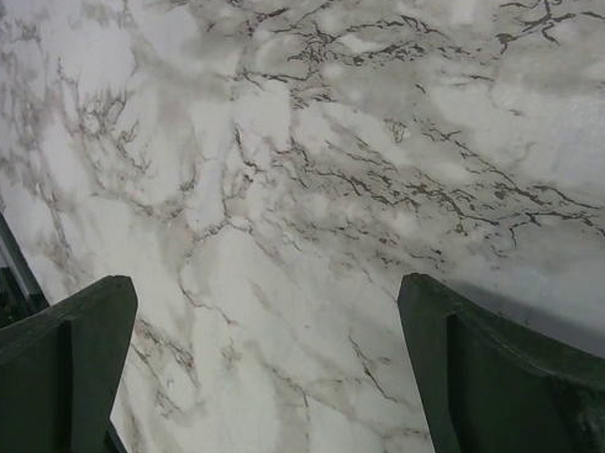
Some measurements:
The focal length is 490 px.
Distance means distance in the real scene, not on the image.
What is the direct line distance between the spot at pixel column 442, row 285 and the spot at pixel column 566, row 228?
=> approx. 3.7 centimeters
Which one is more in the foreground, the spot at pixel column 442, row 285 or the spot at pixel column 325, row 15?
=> the spot at pixel column 442, row 285
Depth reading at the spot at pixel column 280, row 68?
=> approx. 20.9 centimeters
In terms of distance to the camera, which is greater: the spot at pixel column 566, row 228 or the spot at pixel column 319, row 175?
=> the spot at pixel column 319, row 175
